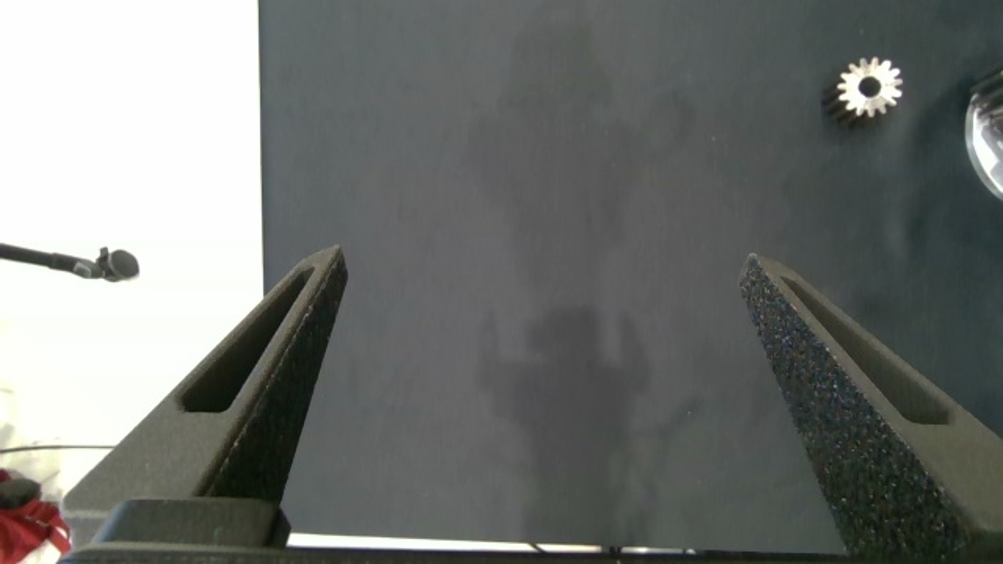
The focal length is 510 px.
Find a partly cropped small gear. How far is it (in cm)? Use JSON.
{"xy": [865, 93], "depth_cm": 37.3}
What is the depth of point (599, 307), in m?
0.409
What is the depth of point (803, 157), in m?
0.391
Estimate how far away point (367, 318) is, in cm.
43.4
